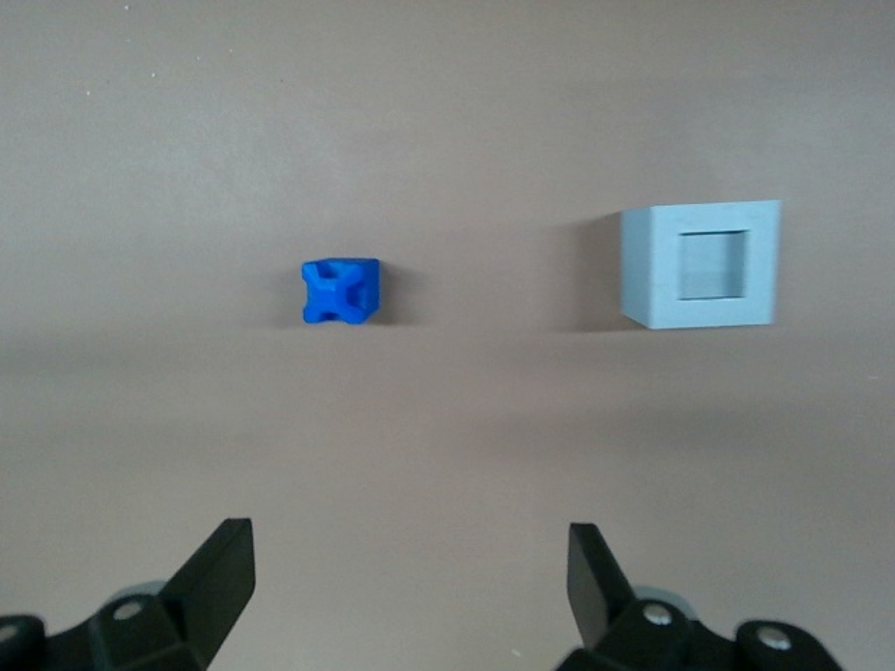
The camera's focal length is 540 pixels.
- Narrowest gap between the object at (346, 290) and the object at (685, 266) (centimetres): 20.3 cm
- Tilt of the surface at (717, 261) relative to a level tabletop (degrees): 4 degrees
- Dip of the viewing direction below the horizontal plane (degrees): 80 degrees
